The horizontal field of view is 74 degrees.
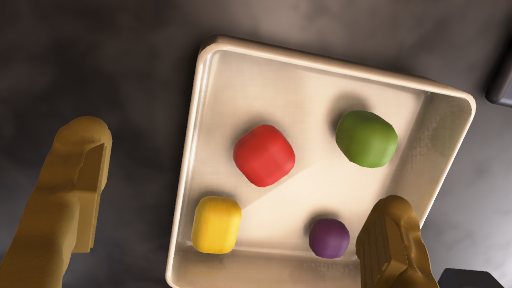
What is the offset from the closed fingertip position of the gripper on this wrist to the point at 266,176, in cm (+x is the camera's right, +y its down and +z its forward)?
(1.2, 0.6, 11.4)

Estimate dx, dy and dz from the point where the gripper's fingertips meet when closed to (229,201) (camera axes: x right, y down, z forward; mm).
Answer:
(-17, 29, 142)

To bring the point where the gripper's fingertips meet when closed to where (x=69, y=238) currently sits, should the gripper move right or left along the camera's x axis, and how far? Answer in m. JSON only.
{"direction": "left", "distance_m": 0.040}

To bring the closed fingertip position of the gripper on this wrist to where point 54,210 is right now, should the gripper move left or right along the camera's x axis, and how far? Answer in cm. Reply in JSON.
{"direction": "left", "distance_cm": 4.3}

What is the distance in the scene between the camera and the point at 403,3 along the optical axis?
25.2 centimetres

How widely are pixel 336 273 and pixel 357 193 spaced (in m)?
0.078

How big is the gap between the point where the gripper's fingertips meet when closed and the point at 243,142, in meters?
0.116

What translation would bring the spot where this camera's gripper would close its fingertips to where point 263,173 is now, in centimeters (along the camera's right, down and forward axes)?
(1.0, 0.4, 11.3)

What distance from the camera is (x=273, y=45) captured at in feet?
0.791

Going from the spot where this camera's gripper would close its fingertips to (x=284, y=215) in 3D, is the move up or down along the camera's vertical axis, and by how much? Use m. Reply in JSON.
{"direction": "down", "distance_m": 0.047}

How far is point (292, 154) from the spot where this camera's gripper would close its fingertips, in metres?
0.121

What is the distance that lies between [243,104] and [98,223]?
0.164 metres

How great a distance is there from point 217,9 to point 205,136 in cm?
9.3

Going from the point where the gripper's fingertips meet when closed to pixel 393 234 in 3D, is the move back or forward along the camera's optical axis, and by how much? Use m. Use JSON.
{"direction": "back", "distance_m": 0.019}

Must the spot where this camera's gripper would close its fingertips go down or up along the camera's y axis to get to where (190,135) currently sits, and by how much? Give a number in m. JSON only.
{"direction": "up", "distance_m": 0.023}

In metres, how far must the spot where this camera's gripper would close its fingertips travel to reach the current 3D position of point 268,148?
0.108

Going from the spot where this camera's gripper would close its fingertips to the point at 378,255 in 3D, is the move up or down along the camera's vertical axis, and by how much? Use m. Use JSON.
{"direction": "down", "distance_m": 0.020}

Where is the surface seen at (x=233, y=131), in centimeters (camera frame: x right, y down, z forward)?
(-1.8, -1.0, 26.8)

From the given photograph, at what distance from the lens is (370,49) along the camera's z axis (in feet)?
0.864

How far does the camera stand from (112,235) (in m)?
0.302
